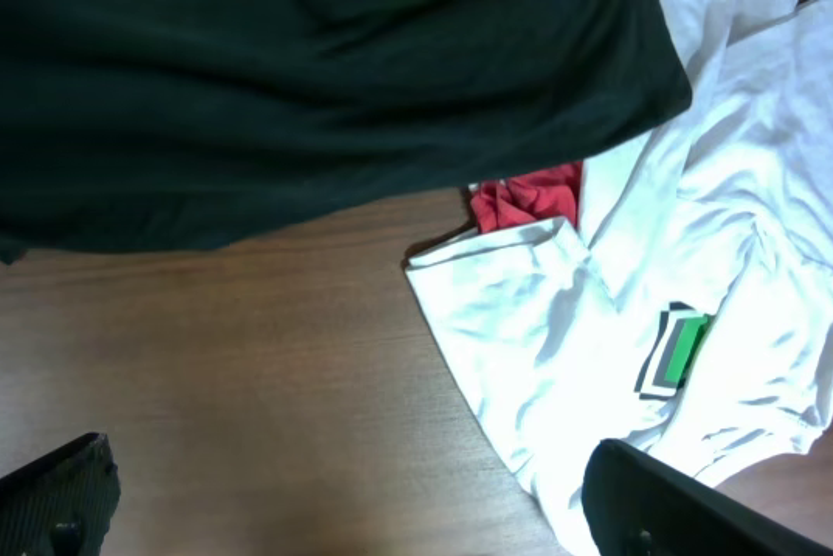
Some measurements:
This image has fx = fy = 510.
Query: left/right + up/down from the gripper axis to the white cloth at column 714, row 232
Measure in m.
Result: You'd move 0.246 m right and 0.041 m down.
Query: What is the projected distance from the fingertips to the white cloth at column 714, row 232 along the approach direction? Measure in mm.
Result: The white cloth at column 714, row 232 is 251 mm ahead.
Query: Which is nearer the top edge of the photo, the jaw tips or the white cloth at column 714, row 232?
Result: The white cloth at column 714, row 232 is closer to the top edge than the jaw tips.
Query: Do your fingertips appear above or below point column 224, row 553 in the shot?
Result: The fingertips appear above point column 224, row 553 in the shot.
